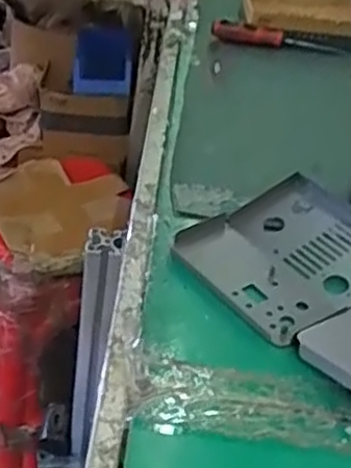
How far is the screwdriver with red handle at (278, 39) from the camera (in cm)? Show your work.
Opposite edges: (211, 28), (339, 54)
Physical size ≈ 18.9 cm
Size in pixels = √((339 − 211)² + (54 − 28)²) = 131 px
Focal length ≈ 740 px
Distance = focal length × physical size / size in pixels = 740 × 18.9 / 131 = 106.8 cm
